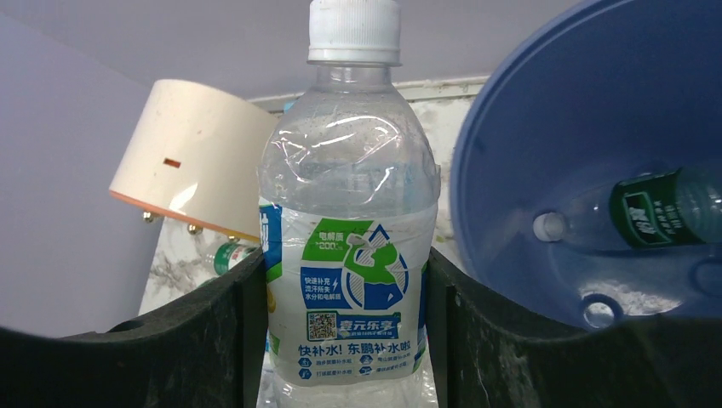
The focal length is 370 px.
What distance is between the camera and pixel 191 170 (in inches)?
17.65

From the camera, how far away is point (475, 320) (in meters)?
0.07

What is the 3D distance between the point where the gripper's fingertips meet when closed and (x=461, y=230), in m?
0.10

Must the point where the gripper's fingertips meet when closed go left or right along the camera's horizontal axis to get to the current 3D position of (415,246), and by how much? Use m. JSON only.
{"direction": "right", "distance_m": 0.024}

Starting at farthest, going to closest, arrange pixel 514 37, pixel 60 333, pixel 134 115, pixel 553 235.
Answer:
1. pixel 134 115
2. pixel 60 333
3. pixel 514 37
4. pixel 553 235

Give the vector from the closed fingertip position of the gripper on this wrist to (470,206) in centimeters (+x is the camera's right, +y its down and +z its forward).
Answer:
(7.8, -1.9, 9.6)

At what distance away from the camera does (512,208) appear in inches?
14.00

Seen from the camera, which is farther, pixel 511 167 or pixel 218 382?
pixel 511 167

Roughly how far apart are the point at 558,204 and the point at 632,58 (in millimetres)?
214

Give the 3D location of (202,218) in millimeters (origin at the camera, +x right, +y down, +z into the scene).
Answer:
(-198, 15, 450)

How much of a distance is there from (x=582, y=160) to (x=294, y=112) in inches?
15.02

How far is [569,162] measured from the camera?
394 mm

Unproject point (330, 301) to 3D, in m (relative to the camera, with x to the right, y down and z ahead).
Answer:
(-0.011, 0.030, 0.118)

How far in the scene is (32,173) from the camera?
2.169 ft

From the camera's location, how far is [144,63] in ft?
2.32

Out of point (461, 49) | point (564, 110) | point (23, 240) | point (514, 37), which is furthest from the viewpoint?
point (23, 240)

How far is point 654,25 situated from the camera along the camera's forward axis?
0.741 feet

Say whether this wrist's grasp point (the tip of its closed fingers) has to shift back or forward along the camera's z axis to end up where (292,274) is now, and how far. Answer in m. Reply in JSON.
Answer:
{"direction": "back", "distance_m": 0.032}

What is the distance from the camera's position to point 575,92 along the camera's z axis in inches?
10.92

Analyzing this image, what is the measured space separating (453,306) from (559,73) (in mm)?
233

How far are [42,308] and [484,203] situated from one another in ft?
2.72

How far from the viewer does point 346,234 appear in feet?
0.37

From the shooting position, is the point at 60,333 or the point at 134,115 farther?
the point at 134,115

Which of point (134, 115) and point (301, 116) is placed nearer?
point (301, 116)

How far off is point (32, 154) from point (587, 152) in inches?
34.55

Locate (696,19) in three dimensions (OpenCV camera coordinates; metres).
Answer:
(0.198, -0.112, 0.218)
